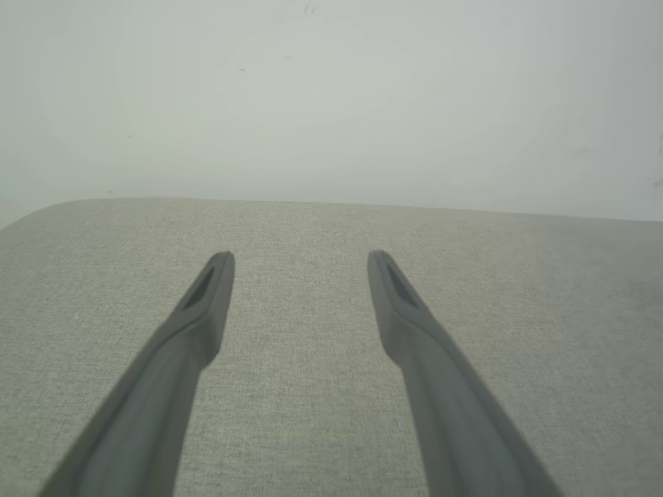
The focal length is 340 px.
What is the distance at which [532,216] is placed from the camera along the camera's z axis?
503 mm

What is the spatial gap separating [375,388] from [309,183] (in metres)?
0.487

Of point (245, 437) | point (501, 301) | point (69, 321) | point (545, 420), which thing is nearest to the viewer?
point (245, 437)

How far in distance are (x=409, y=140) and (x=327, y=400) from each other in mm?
526

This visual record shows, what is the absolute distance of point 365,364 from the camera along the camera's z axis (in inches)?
9.72

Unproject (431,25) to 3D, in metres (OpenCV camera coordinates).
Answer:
(0.160, -0.360, 0.533)

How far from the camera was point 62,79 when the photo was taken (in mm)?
530

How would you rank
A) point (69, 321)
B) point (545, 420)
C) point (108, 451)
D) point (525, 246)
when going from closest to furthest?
1. point (108, 451)
2. point (545, 420)
3. point (69, 321)
4. point (525, 246)

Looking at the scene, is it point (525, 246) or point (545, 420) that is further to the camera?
point (525, 246)

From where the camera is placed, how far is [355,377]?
0.779ft

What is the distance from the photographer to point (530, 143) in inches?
25.62

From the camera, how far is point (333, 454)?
19.6cm

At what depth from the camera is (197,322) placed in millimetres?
76

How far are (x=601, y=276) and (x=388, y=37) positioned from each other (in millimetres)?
453

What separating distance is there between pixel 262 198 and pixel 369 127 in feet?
0.801

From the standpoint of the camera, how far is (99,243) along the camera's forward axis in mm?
356

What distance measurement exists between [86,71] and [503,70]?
70.9 centimetres

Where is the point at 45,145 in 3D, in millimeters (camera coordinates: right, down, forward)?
(-534, -192, 587)

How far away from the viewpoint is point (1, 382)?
8.22 inches

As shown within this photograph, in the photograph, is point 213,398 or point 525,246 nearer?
point 213,398

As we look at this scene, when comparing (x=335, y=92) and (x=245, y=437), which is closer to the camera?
(x=245, y=437)

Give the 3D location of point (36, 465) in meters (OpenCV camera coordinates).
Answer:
(-0.160, 0.119, 0.171)

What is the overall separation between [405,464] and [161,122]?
2.049 feet
